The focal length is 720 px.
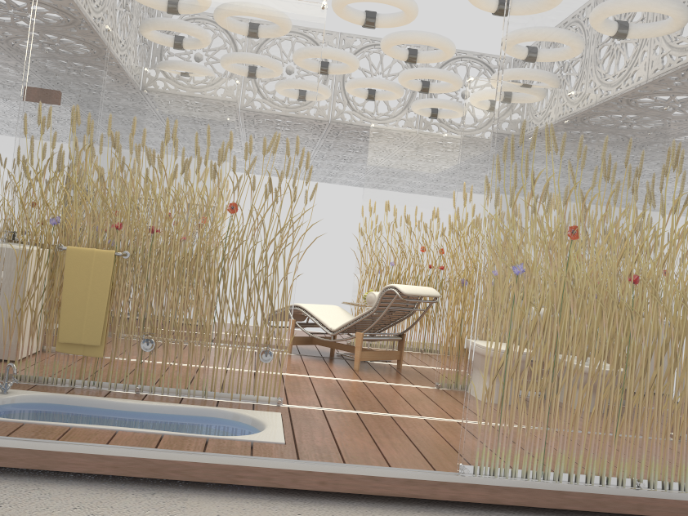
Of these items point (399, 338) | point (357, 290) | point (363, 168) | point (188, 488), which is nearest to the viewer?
point (188, 488)

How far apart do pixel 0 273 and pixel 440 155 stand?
213 inches

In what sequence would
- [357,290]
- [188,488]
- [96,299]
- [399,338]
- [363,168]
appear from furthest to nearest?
[363,168]
[357,290]
[399,338]
[96,299]
[188,488]

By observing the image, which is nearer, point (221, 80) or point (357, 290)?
point (221, 80)

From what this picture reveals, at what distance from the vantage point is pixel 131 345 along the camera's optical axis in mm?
4476

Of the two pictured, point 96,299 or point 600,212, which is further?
point 96,299

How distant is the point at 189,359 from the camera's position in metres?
4.52

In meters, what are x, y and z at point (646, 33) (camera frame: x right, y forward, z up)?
(1.49, 3.54, 1.11)

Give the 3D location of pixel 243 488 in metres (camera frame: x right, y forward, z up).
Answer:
(-0.47, 3.43, -1.08)

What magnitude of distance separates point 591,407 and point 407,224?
5.12 meters

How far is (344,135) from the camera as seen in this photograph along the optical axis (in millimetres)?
10514

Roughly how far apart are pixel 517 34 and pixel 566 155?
2.06ft

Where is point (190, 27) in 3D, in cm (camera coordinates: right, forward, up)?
(-96, 451, 145)

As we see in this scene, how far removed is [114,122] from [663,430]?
11.6 feet

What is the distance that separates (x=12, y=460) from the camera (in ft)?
10.6

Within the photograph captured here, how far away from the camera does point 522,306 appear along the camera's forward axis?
137 inches

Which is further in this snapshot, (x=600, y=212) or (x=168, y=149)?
(x=168, y=149)

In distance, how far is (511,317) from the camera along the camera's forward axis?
3463 millimetres

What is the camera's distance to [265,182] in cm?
457

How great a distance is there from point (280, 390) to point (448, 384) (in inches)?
74.8

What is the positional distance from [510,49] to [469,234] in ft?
8.81

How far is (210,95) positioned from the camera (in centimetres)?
452

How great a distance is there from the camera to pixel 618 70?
11.6ft
